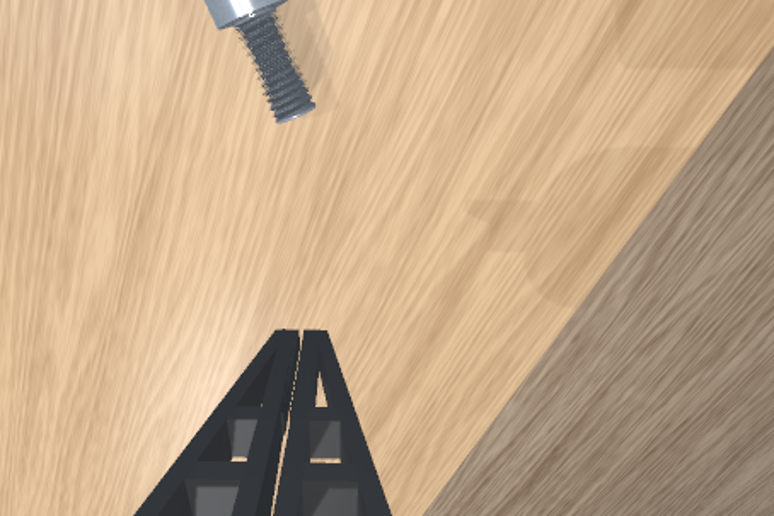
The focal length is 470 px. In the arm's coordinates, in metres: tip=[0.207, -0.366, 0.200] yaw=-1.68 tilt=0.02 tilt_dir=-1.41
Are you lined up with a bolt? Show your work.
Bolt: at (249, 11)
Going straight down, the gripper lands at: (322, 184)
Error right in the picture ≈ -0.020 m
Error up in the picture ≈ 0.061 m
Picture right, in the arm's axes = (cos(yaw), sin(yaw)) = (cos(-1.68), sin(-1.68)) = (-0.109, -0.994)
Picture up, in the arm's axes = (-sin(yaw), cos(yaw)) = (0.994, -0.109)
Move = error right × picture right + error up × picture up = -0.020 × (-0.109, -0.994) + 0.061 × (0.994, -0.109) = (0.063, 0.013) m
Target = tip + move = (0.207, -0.366) + (0.063, 0.013) = (0.270, -0.353) m
Distance to move = √(0.063² + 0.013²) = 0.064 m
Lined up (within 0.02 m)? 0.064 ≥ 0.02, so no
